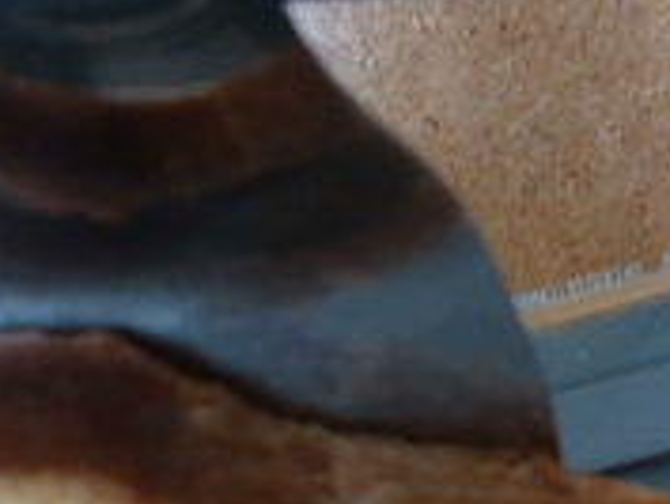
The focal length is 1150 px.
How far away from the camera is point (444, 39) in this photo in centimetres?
22.6

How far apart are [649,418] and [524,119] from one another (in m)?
0.08

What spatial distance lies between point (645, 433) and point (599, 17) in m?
0.09

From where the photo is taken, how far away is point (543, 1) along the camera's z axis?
22.3cm

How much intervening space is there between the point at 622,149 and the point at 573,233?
0.02 m

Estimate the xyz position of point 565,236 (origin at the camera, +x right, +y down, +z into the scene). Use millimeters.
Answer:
(47, -3, 235)

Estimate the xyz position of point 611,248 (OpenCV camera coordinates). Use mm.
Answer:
(57, -1, 235)

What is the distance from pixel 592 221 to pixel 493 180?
0.02 meters

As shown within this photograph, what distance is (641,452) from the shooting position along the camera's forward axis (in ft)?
0.56

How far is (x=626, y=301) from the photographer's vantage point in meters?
0.17

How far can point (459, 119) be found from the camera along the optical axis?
23.0 cm

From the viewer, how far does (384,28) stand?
0.23m

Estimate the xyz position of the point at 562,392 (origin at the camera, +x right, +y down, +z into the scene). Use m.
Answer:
(0.034, 0.021, 0.172)

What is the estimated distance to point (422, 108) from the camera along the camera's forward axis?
230mm

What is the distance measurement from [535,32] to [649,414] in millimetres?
87

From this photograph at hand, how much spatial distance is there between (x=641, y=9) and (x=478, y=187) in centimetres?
4.7

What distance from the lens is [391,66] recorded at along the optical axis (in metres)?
0.23

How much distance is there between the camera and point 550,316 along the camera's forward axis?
0.17 metres
